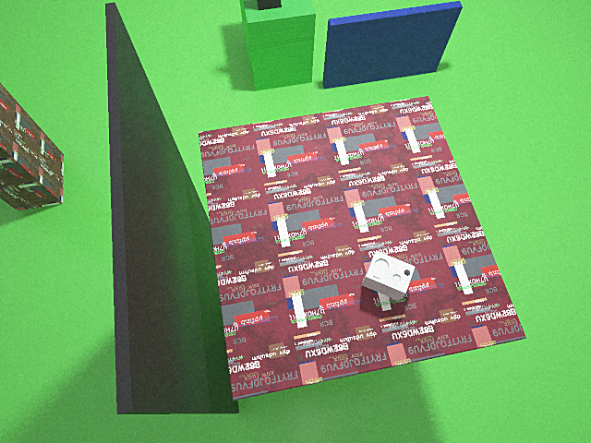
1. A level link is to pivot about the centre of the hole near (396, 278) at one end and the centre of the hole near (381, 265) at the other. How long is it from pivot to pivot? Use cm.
5 cm.
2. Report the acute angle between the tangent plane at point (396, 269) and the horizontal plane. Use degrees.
1 deg.
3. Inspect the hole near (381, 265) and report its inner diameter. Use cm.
4 cm.
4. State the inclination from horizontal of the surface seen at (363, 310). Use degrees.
0 deg.
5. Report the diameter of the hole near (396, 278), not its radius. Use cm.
2 cm.
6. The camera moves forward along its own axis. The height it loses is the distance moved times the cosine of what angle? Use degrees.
24 deg.
